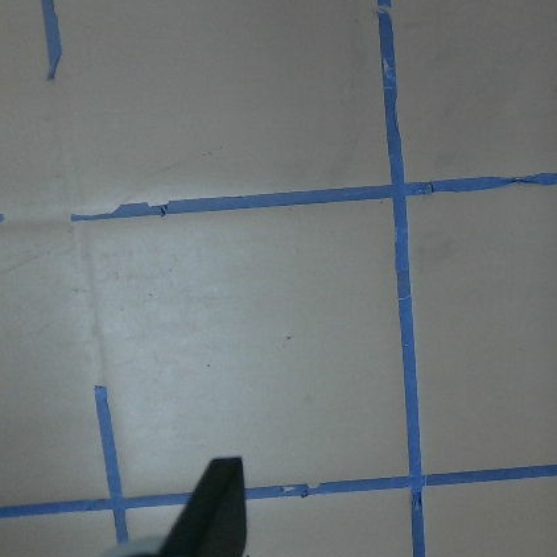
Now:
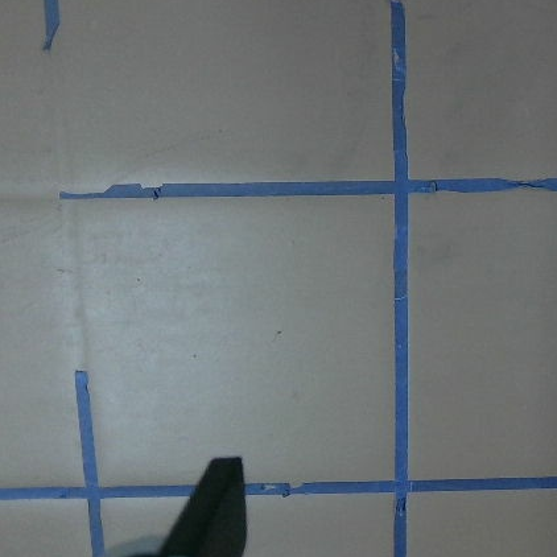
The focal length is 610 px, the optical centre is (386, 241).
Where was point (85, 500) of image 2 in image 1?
[110, 511]
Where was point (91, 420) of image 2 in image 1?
[113, 433]
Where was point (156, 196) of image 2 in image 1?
[163, 213]
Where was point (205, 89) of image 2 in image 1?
[204, 107]
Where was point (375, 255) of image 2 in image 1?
[377, 258]
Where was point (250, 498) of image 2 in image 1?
[269, 500]
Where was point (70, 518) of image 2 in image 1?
[98, 529]
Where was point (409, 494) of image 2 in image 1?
[424, 488]
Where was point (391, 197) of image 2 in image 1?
[389, 201]
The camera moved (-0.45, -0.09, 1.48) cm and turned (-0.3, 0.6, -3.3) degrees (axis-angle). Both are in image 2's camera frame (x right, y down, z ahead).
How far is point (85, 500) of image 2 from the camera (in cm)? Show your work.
In image 1: (110, 511)
Lens distortion: small
Corrected for the turn = (110, 511) rotated by (0.3, -0.6, 3.3) degrees = (88, 492)
Parallax in y = 492 - 500 = -8 px, too small to triangulate
Depth: about 48.7 cm
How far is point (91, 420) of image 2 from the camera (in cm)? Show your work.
In image 1: (113, 433)
Lens distortion: small
Corrected for the turn = (113, 433) rotated by (0.3, -0.6, 3.3) degrees = (95, 414)
Parallax in y = 414 - 420 = -6 px, too small to triangulate
Depth: about 47.6 cm
